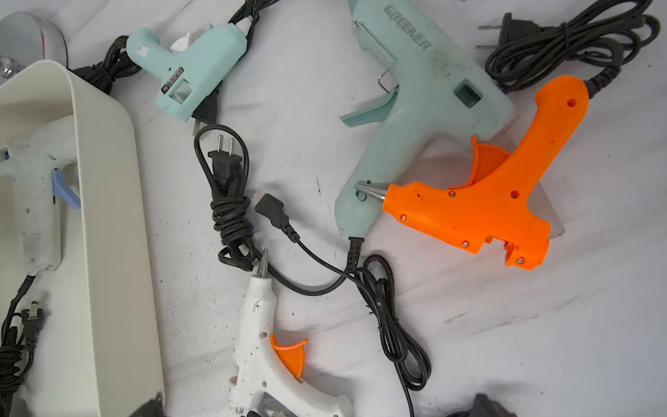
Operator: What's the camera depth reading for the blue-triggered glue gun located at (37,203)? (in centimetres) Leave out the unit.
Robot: 34.8
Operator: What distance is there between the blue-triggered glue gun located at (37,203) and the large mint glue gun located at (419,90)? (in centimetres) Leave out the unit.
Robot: 40.4
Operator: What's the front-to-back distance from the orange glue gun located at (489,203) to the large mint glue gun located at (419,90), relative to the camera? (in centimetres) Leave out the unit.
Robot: 3.1
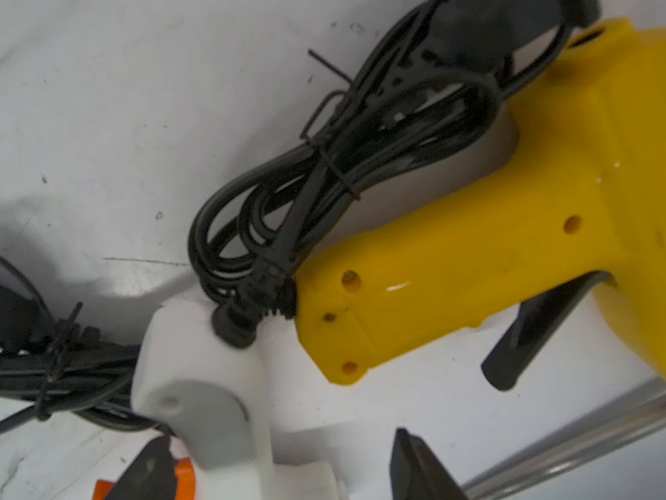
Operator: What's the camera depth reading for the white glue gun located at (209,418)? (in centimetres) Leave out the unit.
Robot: 9.3
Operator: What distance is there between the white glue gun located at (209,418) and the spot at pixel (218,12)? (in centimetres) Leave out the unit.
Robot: 9.0
